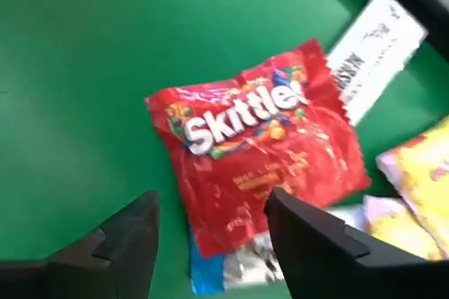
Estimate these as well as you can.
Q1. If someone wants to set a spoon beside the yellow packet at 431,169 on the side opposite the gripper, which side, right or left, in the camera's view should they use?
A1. Right

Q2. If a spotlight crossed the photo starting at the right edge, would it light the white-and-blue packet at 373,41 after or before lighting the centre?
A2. Before

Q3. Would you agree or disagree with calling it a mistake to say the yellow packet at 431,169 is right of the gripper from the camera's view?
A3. Disagree

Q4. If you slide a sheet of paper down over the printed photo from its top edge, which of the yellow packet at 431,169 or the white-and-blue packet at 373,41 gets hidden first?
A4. The white-and-blue packet

